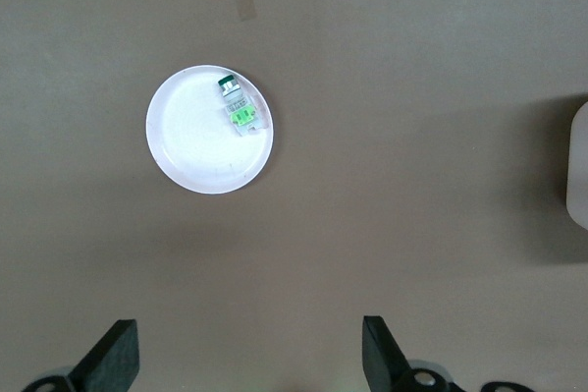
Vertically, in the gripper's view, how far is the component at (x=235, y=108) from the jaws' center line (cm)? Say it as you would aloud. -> Thirteen centimetres up.
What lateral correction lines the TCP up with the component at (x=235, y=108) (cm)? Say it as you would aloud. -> Five centimetres left.
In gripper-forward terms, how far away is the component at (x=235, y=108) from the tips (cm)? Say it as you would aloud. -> Thirty-seven centimetres.
